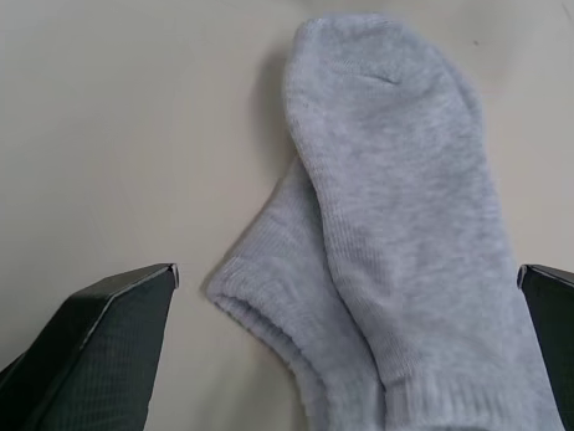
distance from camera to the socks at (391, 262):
156 mm
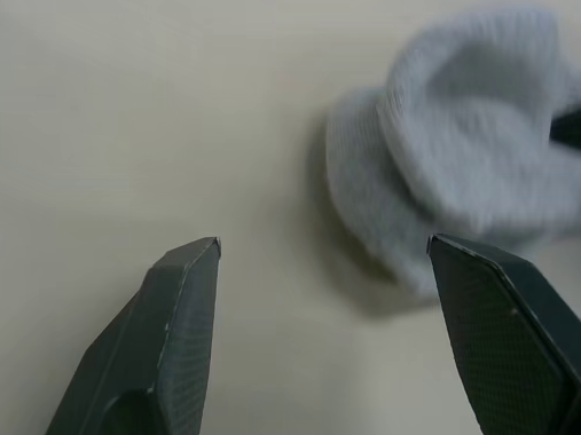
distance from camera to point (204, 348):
80 mm
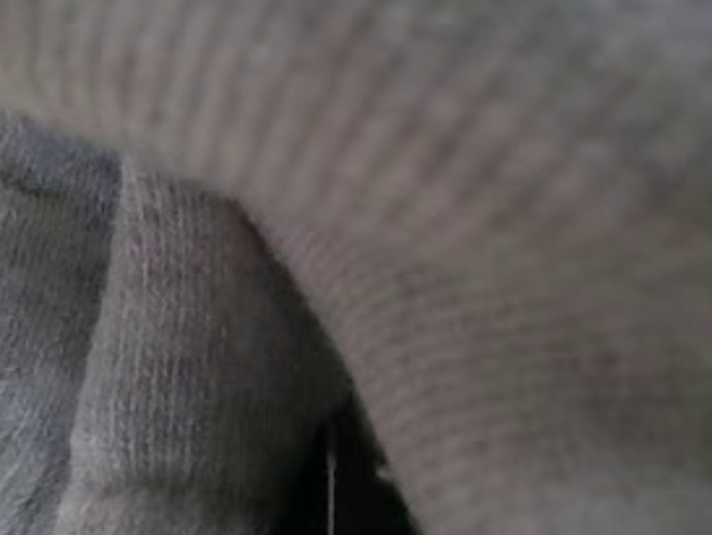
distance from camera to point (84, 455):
85 mm
